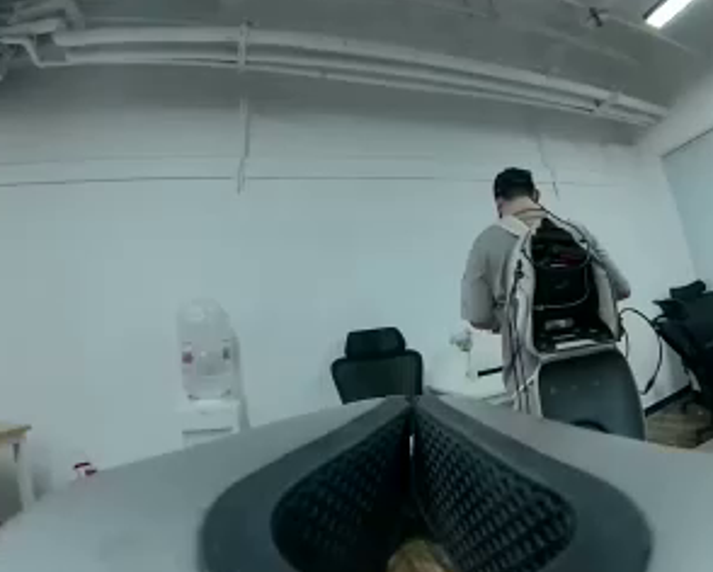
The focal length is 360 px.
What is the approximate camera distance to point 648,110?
2.413 m

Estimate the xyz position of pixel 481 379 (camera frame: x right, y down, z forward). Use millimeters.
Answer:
(724, 568, 2093)

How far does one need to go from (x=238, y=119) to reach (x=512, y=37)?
238.8cm

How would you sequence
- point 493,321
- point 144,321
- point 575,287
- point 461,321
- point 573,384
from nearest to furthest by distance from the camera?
1. point 573,384
2. point 575,287
3. point 493,321
4. point 144,321
5. point 461,321

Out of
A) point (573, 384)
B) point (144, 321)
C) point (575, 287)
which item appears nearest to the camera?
point (573, 384)

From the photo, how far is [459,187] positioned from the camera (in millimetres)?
2471

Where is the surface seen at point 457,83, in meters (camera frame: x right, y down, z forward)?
(0.656, -1.338, 2.119)

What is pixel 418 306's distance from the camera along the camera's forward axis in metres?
2.269

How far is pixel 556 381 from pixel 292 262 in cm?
157.9

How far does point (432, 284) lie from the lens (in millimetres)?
2312

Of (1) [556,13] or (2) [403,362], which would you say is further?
(1) [556,13]

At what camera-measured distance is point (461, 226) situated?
2424mm

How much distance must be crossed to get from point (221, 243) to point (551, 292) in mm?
1752

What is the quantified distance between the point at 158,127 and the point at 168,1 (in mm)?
931

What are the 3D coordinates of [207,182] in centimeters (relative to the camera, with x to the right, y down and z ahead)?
(-92.2, -60.5, 212.0)

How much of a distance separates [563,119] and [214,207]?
3078mm

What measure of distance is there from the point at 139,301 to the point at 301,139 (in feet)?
4.606

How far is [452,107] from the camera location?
2.595m

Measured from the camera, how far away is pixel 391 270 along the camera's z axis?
89.34 inches

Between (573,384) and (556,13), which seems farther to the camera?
(556,13)

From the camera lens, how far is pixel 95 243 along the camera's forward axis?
1.924 metres

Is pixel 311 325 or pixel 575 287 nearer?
pixel 575 287

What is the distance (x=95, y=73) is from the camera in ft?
6.719
